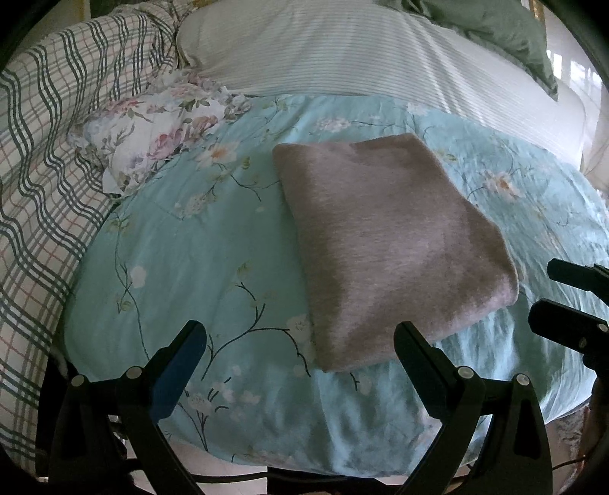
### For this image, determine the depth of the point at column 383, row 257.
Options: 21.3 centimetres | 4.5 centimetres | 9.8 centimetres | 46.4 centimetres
21.3 centimetres

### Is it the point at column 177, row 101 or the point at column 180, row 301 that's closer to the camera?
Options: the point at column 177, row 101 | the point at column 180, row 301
the point at column 180, row 301

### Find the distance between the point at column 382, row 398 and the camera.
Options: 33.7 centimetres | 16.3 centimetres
16.3 centimetres

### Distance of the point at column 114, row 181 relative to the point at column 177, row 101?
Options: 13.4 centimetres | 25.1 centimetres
25.1 centimetres

